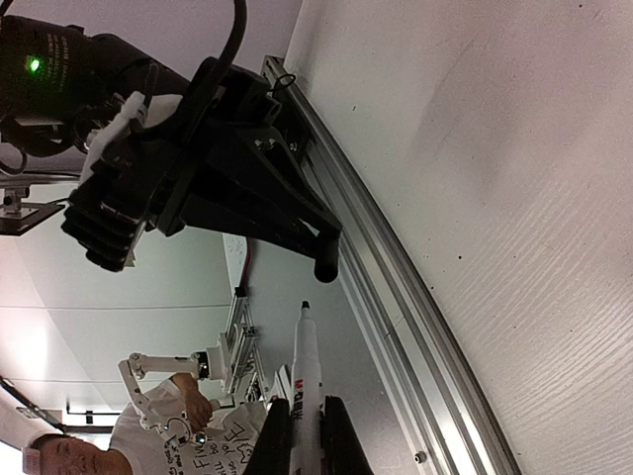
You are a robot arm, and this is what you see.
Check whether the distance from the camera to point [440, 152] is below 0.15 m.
no
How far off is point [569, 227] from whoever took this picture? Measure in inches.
6.4 in
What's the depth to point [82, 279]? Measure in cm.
144.2 cm
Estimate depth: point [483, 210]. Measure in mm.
225 mm
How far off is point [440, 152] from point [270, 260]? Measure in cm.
45.0 cm
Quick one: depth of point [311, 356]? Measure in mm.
109 mm
